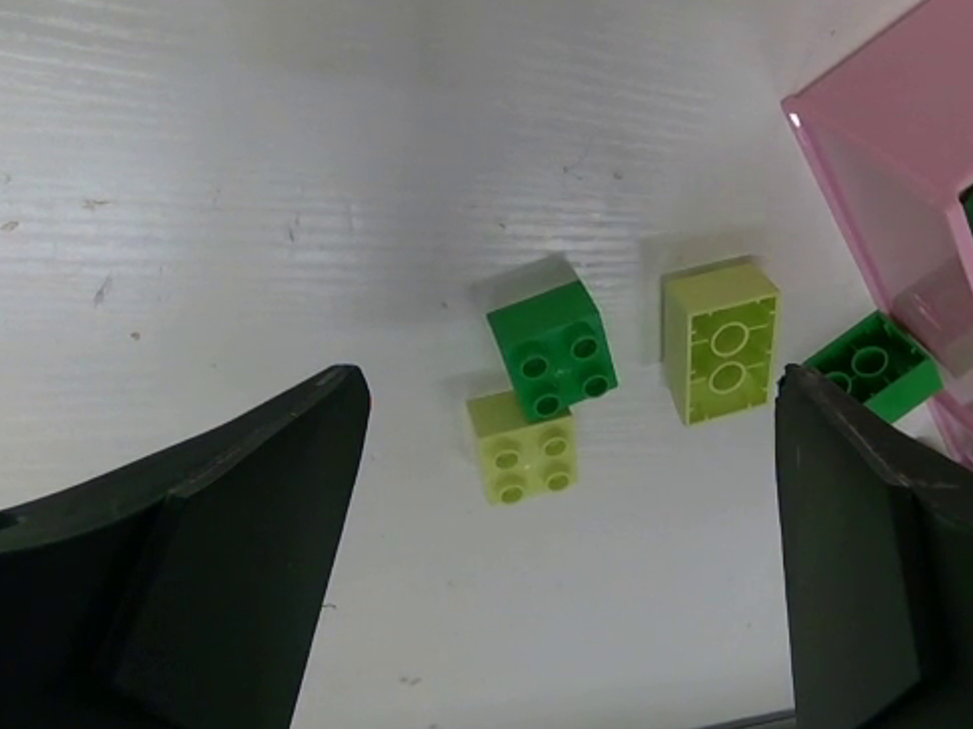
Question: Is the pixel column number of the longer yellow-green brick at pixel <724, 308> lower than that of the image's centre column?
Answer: no

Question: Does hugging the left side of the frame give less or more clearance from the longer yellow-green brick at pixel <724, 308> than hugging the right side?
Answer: more

